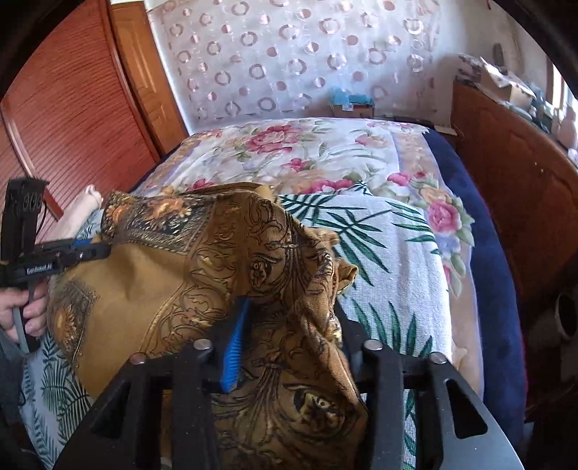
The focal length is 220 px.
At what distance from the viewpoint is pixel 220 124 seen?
71.79 inches

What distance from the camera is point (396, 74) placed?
112.8cm

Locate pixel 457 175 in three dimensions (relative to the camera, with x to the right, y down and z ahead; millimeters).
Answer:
(676, -282, 665)

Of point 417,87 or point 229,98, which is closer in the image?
point 417,87

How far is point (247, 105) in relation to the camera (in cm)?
163.0

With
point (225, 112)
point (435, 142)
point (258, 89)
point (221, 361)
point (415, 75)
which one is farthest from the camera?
point (225, 112)

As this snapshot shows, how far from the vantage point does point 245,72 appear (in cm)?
138.2

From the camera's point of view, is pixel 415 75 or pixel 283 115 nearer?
pixel 415 75

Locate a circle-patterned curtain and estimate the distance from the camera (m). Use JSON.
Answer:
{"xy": [307, 62], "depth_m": 1.248}

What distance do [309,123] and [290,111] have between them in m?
0.713

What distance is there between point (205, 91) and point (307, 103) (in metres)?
0.932

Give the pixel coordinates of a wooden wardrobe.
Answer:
[65,119]

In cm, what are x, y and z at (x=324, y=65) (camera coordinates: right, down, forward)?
(27.6, -134.4, 124.5)

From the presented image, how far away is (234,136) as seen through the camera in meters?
1.091

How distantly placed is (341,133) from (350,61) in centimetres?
87.9

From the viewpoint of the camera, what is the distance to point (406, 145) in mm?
824

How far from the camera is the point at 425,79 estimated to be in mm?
1067

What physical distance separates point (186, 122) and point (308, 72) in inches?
50.78

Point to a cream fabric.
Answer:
(85,210)

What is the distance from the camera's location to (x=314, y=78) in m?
1.347
